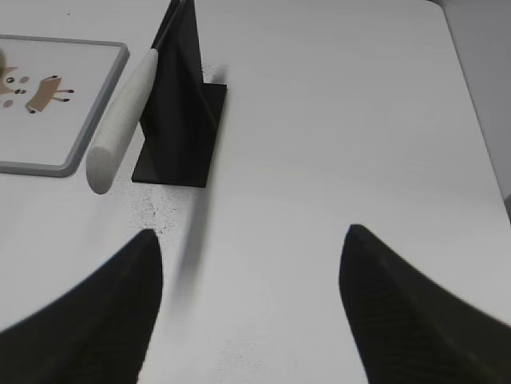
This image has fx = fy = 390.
Sideways, where's the black stand seen at [181, 114] compared to the fingertips?
a. left: 6.7 cm
b. right: 6.7 cm
Answer: a.
Along the approach direction, how far is the black stand seen at [181, 114] past the fingertips?
a. 17.6 cm
b. 47.5 cm
c. 28.9 cm
Answer: c.
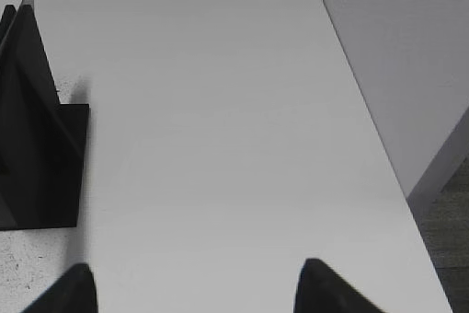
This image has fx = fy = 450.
Sideways, where's the black stand seen at [32, 147] compared to the fingertips?
a. right: 13.3 cm
b. left: 13.3 cm
Answer: b.
Along the approach direction, how far is the black stand seen at [32, 147] past the fingertips?
a. 5.7 cm
b. 26.4 cm
c. 9.5 cm
d. 15.8 cm
Answer: b.
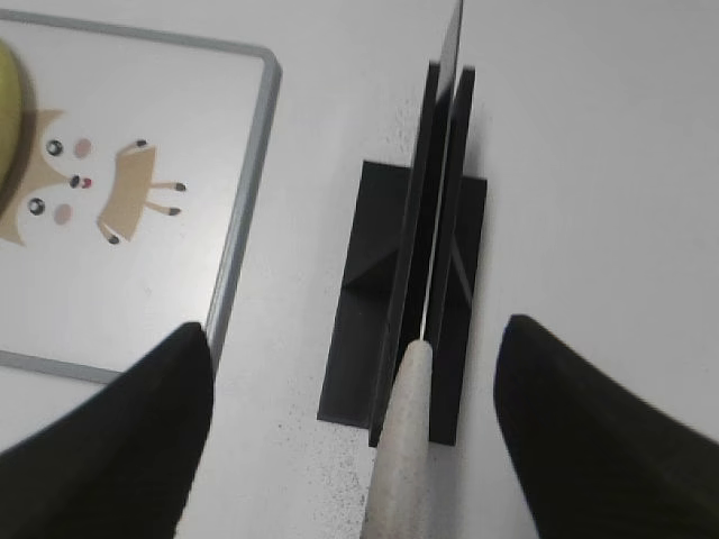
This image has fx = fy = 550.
Sideways, where's the black stand seen at [348, 401] compared to the fingertips in cm?
Answer: Left: 0.2 cm.
Along the approach direction, how far is the black stand seen at [348, 401] past the fingertips?
a. 8.8 cm
b. 15.0 cm
c. 25.6 cm
d. 43.8 cm
Answer: b.
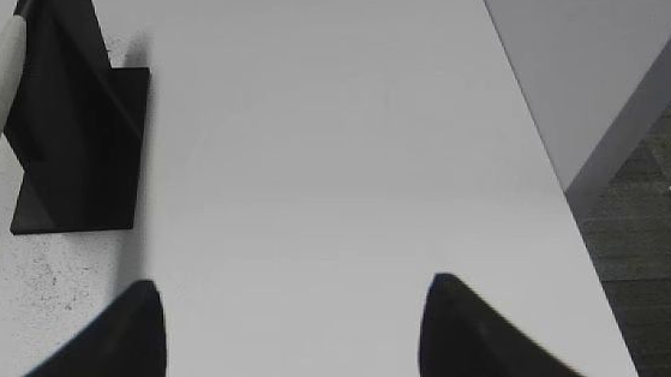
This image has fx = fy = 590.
Sideways, where's the black stand seen at [75, 127] compared to the fingertips?
a. right: 13.5 cm
b. left: 13.5 cm
Answer: b.
Along the approach direction, how far is the black stand seen at [75, 127] past the fingertips?
a. 26.3 cm
b. 57.3 cm
Answer: a.
